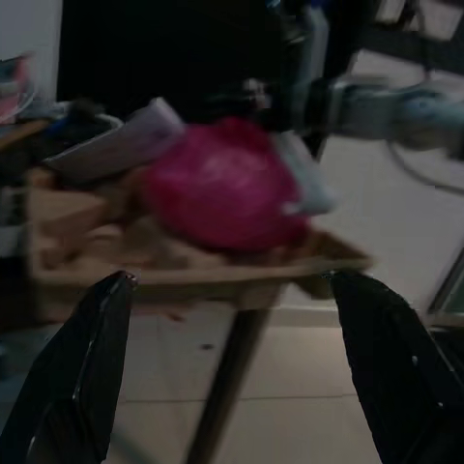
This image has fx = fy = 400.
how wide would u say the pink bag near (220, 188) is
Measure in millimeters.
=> 153
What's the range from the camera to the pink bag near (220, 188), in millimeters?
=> 395
